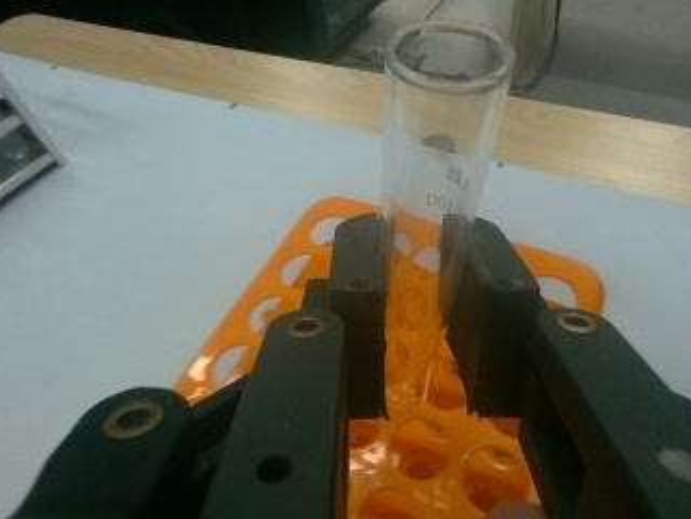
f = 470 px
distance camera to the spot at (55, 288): 26.4 cm
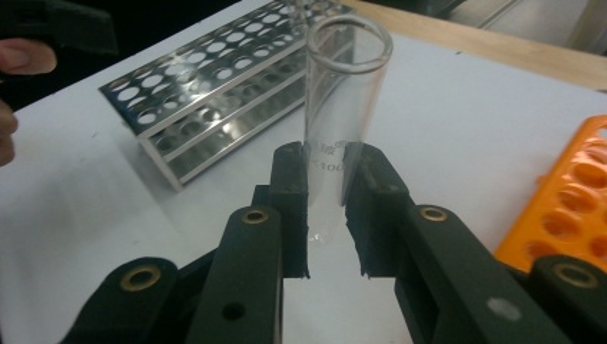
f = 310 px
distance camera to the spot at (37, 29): 18.4 cm
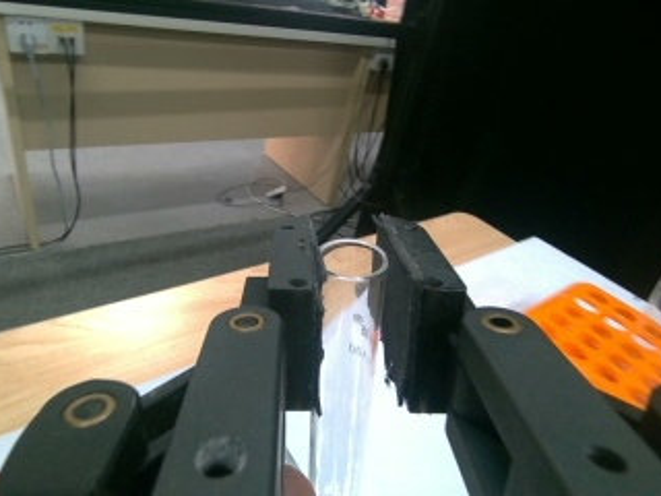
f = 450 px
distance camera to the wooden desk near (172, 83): 134.3 cm
